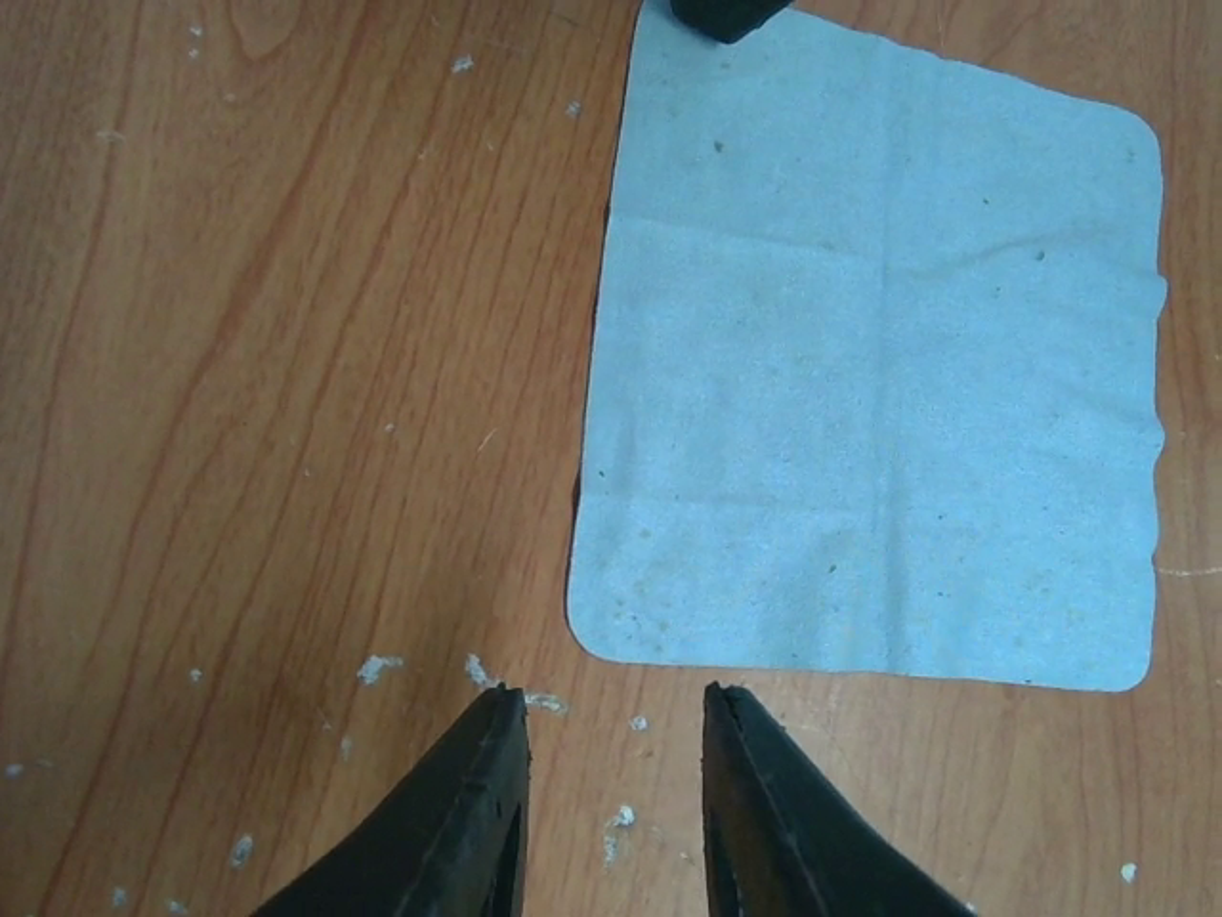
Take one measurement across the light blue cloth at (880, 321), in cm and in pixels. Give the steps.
Actual size ≈ 13.9 cm
Edges: (856, 668), (900, 47)
Size in pixels = √((900 - 856)² + (668 - 47)²) = 623 px
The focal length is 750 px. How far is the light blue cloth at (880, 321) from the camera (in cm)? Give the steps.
Depth = focal length · actual size / size in pixels = 750 · 13.9 / 623 = 16.7 cm
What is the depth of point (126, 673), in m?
0.122
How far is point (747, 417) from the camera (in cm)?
15.1
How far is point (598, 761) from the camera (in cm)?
13.7
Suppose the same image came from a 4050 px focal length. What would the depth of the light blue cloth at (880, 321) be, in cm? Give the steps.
Depth = focal length · actual size / size in pixels = 4050 · 13.9 / 623 = 90.4 cm
